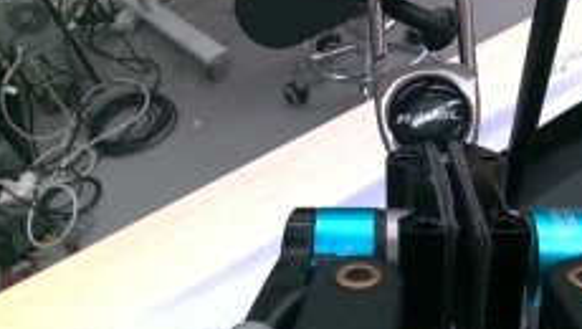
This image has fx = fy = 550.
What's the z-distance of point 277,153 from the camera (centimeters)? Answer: 38.8 cm
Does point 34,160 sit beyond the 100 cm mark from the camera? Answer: Yes
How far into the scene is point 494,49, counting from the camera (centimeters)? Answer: 40.8 cm
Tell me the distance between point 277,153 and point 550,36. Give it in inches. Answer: 8.6 in
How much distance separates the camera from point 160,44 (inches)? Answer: 67.6 in
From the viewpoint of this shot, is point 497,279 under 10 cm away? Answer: Yes
